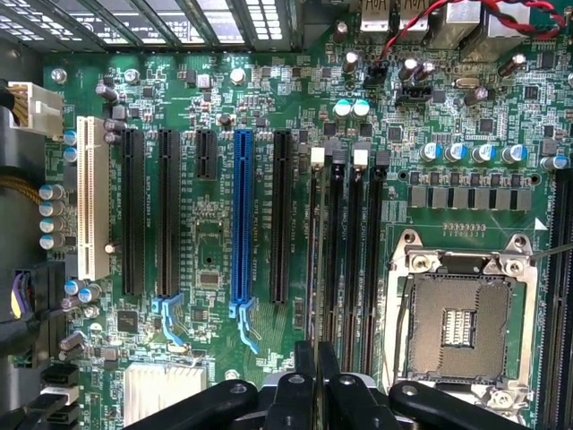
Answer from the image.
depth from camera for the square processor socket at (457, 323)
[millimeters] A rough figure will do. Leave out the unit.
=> 187
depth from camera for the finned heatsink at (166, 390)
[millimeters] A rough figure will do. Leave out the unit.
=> 194
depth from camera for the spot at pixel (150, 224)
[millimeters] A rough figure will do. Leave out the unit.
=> 196
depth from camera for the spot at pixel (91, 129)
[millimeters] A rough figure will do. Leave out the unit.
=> 180
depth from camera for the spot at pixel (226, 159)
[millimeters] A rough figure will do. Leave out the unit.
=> 192
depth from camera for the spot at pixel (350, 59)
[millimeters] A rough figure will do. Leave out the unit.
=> 171
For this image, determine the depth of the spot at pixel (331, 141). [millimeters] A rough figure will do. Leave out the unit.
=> 182
